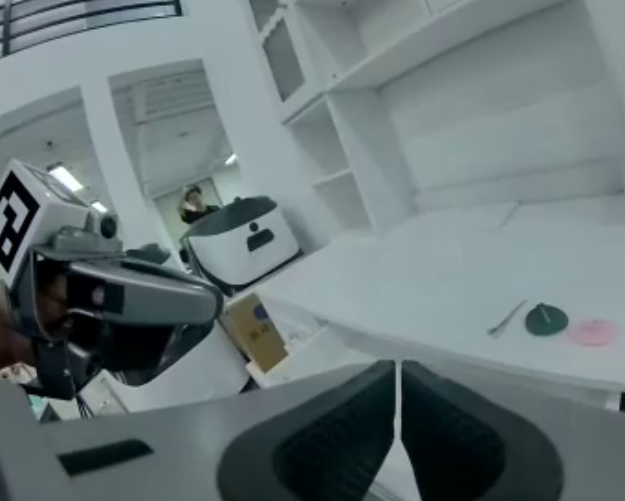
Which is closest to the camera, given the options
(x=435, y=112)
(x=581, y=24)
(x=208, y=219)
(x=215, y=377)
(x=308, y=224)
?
(x=581, y=24)

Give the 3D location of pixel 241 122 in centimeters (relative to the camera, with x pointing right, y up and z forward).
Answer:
(-54.6, 89.8, 192.6)

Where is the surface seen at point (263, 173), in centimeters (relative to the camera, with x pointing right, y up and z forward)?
(-36.0, 53.1, 195.9)

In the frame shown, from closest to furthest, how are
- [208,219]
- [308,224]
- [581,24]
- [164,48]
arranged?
1. [581,24]
2. [208,219]
3. [308,224]
4. [164,48]

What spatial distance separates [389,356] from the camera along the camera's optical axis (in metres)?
0.563

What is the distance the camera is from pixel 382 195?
2.935 ft

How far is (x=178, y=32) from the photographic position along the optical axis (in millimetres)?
1962

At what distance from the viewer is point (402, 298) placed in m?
0.505

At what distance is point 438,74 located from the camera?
68.3cm

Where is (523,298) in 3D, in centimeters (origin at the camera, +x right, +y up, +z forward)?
(30.4, -7.9, 32.9)

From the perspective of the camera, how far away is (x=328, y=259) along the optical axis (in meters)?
0.940

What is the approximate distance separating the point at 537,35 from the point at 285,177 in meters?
1.488

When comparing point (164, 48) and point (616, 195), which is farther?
point (164, 48)

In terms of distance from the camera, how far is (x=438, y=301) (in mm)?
437

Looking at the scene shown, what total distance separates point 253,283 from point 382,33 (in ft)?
4.317

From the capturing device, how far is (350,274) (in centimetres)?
73.3

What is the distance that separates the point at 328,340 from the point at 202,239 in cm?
114.4

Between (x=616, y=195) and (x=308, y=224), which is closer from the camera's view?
(x=616, y=195)

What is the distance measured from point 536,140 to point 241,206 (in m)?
1.435

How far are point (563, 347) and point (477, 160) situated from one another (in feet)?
2.187

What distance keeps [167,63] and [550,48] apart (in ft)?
8.388

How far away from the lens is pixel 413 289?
0.519m

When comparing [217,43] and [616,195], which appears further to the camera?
[217,43]
